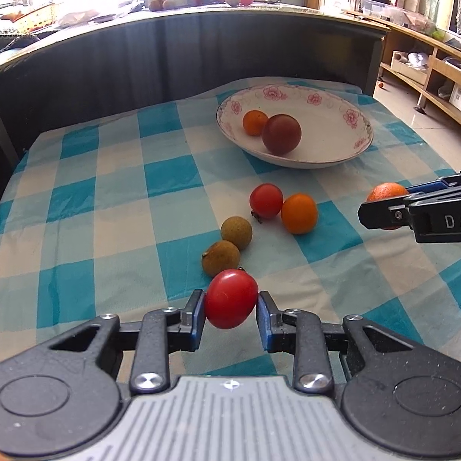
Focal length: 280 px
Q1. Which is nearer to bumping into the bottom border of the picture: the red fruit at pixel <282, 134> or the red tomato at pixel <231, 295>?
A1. the red tomato

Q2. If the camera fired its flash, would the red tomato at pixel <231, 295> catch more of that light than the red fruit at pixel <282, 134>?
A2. yes

